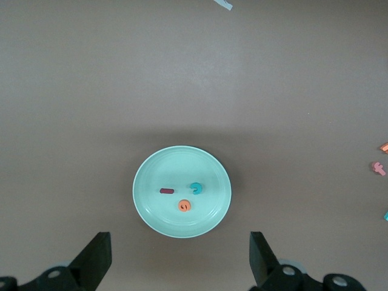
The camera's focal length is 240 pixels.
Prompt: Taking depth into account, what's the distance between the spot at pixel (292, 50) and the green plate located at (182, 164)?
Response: About 11.9 in

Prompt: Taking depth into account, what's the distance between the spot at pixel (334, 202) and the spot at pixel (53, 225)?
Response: About 24.3 in

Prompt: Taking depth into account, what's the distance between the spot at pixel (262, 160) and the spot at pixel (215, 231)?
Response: About 7.3 in

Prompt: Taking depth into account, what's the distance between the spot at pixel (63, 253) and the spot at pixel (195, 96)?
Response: About 18.0 in

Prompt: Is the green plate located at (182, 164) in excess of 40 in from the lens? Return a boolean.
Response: False

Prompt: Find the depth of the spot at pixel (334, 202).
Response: About 19.6 in

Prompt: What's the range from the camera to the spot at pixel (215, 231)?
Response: About 20.3 in

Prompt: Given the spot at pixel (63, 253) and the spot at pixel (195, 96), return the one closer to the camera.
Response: The spot at pixel (195, 96)

